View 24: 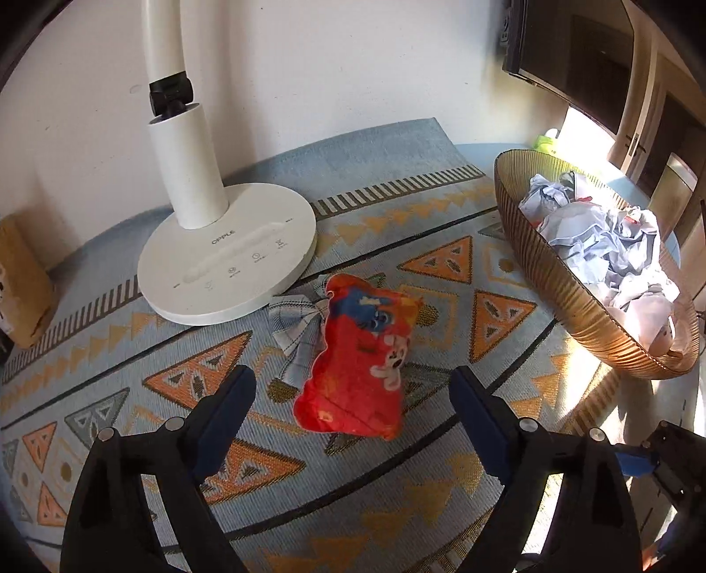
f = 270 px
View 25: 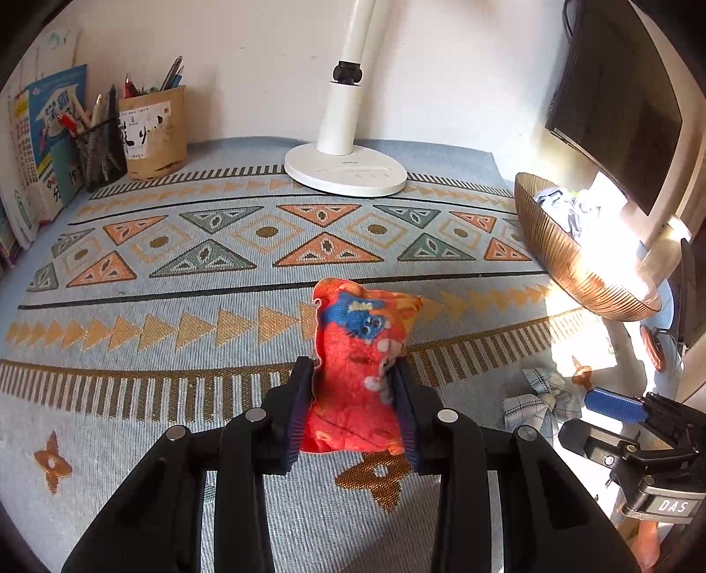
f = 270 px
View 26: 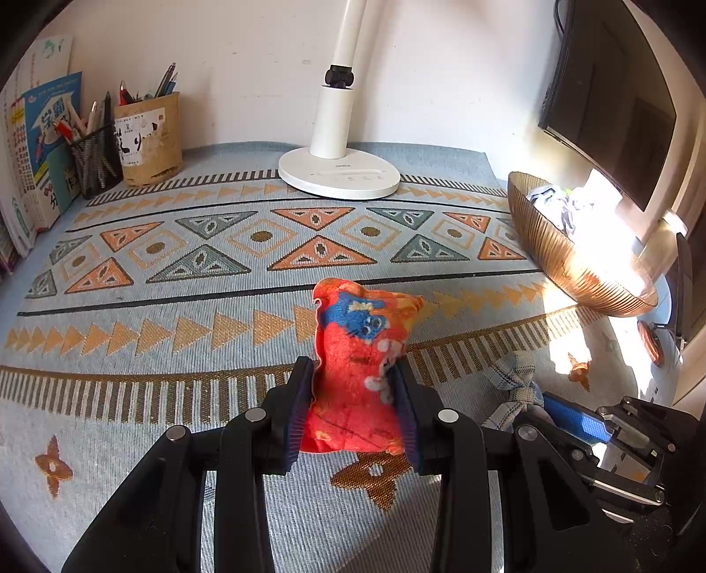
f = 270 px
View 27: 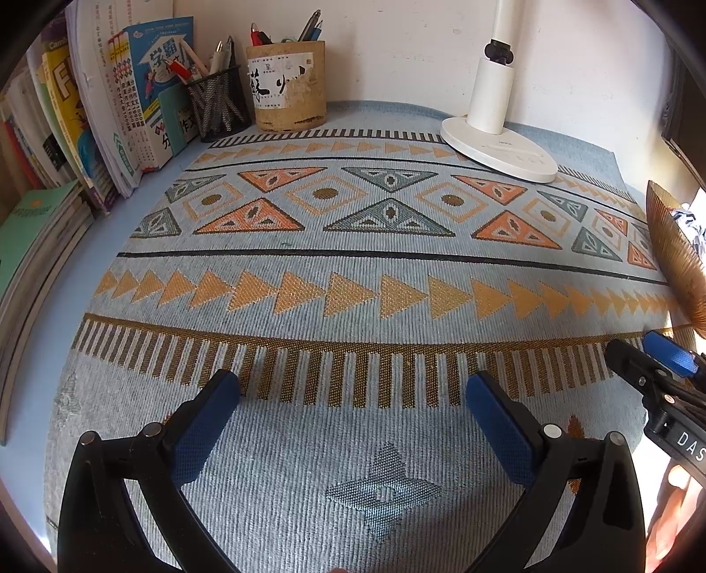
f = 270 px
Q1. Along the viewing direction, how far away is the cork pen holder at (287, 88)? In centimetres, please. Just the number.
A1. 23.5

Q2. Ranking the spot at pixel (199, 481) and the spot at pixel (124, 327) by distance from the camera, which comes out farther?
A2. spot at pixel (124, 327)

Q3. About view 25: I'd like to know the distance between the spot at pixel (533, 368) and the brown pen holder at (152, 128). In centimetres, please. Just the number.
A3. 45.5

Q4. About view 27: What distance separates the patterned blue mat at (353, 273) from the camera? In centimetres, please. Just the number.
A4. 15.0

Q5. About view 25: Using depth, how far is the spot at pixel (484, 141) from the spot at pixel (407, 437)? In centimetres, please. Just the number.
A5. 54.5

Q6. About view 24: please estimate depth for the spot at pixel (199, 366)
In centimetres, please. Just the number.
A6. 14.5

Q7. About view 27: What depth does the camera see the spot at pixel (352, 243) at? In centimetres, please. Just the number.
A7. 16.4

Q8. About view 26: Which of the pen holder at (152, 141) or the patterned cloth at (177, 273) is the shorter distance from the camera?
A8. patterned cloth

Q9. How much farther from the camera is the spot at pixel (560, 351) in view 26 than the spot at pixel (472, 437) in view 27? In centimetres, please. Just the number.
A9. 8.8

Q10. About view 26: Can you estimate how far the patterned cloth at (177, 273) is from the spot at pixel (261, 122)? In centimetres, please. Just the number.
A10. 28.8

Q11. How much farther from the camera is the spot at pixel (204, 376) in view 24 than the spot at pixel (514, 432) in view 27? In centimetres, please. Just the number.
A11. 8.0

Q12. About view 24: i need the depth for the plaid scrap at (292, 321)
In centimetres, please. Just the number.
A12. 15.7

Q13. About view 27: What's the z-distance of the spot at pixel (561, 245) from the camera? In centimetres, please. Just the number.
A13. 16.9

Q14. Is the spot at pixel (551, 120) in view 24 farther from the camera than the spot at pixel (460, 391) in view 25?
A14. yes

